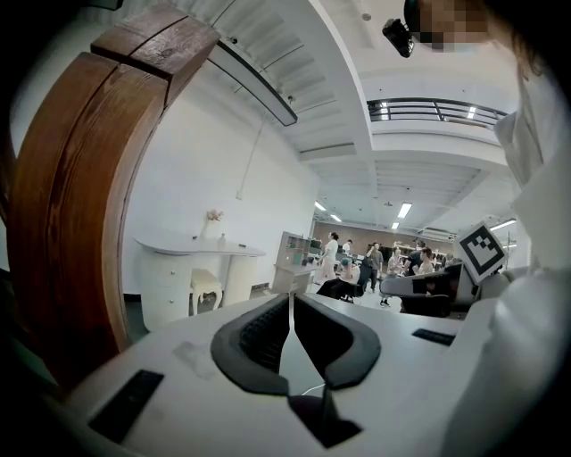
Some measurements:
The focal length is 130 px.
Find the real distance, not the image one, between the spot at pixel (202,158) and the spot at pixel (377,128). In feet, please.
7.2 ft

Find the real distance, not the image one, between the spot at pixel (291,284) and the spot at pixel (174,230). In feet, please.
5.8 ft

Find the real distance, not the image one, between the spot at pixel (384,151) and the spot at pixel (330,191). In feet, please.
7.8 ft

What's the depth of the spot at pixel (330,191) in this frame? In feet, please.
12.5 ft

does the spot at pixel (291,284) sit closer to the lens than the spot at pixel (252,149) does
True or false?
false

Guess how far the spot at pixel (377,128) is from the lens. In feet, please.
4.5 ft

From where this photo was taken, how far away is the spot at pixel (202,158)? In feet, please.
3.8 ft

